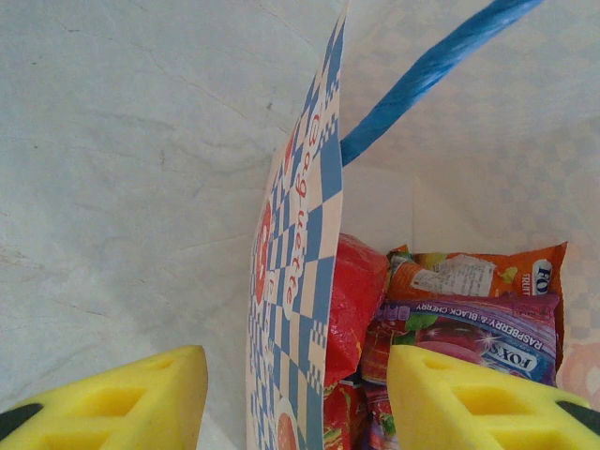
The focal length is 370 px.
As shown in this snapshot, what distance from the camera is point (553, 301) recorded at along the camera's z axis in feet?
0.775

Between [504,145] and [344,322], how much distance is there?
17.6 cm

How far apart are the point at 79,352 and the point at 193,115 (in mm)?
221

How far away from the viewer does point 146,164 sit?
32.1 centimetres

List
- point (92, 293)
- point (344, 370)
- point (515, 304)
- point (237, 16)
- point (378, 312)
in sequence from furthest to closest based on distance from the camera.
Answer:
point (237, 16) > point (92, 293) > point (378, 312) > point (515, 304) > point (344, 370)

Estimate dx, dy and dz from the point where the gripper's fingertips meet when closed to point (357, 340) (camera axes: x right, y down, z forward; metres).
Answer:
(0.033, 0.027, 0.106)

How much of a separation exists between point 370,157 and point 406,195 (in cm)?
6.3

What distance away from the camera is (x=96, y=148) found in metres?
0.312

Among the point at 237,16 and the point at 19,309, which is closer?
the point at 19,309

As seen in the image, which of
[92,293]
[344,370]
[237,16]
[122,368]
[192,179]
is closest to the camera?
[122,368]

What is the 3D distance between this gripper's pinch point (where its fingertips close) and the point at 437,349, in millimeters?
182

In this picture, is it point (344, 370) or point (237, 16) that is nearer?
point (344, 370)

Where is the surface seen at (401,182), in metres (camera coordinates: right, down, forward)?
(0.112, -0.046, 0.385)

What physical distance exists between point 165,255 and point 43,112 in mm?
157

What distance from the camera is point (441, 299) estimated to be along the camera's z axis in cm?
26.7

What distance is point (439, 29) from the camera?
0.514 feet

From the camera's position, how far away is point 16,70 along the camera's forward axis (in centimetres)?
30.4

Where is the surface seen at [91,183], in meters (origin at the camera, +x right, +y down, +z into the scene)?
(-0.171, -0.036, 0.307)

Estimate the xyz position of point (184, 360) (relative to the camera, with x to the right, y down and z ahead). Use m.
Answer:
(-0.024, 0.029, 0.079)

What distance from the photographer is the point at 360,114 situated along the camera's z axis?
9.77 inches

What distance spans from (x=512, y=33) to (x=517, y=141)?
119mm

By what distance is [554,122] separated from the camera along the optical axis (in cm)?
21.2

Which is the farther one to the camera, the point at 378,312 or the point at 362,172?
the point at 362,172

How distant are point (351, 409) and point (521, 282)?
0.492 feet

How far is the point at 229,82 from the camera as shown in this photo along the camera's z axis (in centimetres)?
35.2

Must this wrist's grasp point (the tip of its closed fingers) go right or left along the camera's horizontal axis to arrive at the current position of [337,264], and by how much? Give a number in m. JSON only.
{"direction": "right", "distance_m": 0.023}

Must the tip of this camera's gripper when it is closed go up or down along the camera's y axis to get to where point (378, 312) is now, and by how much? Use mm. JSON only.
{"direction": "down", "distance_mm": 29}
